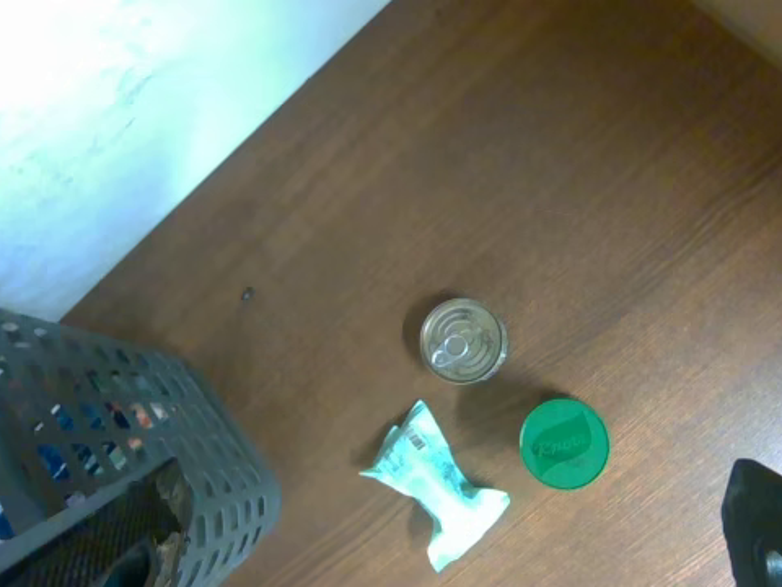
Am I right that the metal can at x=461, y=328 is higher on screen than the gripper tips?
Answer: yes
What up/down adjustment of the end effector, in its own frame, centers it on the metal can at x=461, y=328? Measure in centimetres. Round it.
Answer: 15 cm down
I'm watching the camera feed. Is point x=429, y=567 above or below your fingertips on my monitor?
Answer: below
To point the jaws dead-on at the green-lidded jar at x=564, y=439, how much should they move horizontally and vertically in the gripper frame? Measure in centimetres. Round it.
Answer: 8 cm right, then 19 cm down
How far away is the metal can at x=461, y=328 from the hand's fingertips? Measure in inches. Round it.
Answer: 15 in
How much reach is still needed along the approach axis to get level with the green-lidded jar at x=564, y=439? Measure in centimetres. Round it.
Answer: 24 cm
